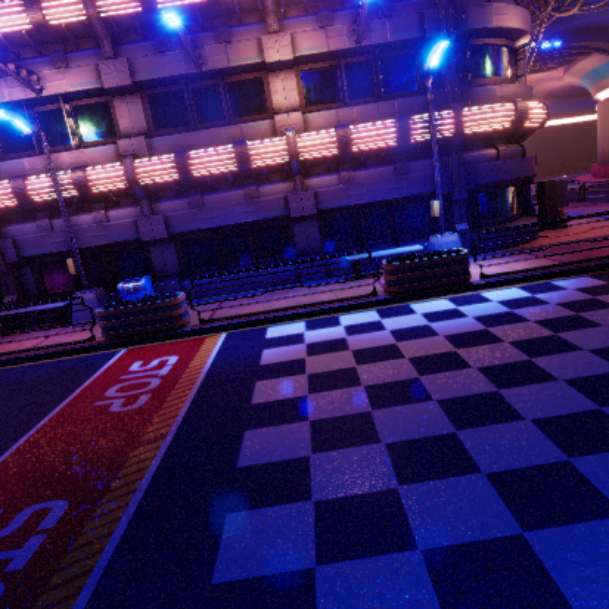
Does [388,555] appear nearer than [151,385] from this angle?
Yes

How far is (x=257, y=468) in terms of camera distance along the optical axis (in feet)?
18.8

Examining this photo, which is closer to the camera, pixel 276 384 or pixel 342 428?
pixel 342 428

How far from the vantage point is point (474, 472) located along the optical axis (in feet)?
16.1

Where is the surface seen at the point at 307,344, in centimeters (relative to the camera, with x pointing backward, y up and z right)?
(-1017, -88, 8)

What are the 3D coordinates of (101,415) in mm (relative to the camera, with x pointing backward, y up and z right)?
(-8205, -1922, -3487)

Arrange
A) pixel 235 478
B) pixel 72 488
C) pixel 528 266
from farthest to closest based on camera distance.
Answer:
pixel 528 266 → pixel 72 488 → pixel 235 478

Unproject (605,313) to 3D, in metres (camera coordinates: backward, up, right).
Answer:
(-8.99, -0.19, 5.87)

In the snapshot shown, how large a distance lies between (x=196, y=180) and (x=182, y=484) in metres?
11.6

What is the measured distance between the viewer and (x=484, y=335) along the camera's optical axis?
29.2ft

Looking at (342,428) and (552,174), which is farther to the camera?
(552,174)

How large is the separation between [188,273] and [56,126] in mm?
6272

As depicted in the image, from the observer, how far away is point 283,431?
652cm

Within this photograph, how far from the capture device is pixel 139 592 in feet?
13.5

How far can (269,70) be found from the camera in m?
15.1

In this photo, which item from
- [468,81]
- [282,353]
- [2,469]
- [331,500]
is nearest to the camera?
[331,500]

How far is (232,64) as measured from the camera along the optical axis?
14.8 meters

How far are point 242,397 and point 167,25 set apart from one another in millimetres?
12510

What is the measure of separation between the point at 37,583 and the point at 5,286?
14.2m

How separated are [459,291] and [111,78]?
12.2m

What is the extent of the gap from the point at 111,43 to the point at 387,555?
1578cm

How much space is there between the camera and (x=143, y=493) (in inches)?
221

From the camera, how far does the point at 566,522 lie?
400cm
